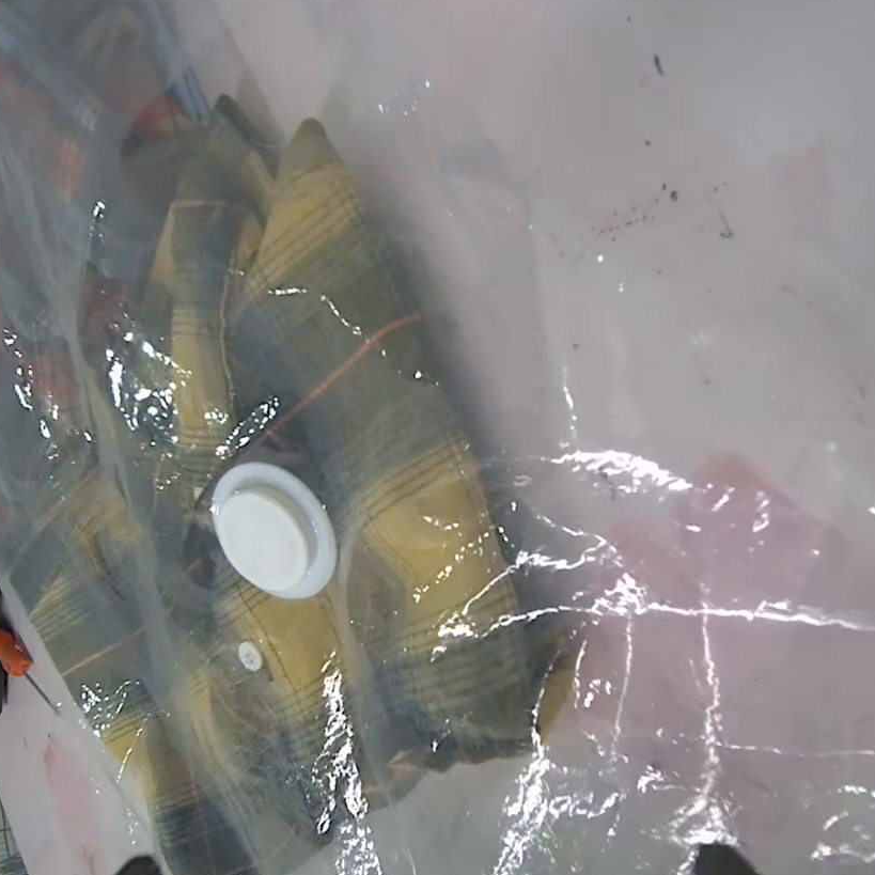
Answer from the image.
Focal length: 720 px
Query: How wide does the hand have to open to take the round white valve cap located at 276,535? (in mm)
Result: 54 millimetres
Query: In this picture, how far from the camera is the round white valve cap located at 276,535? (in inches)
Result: 10.1 inches
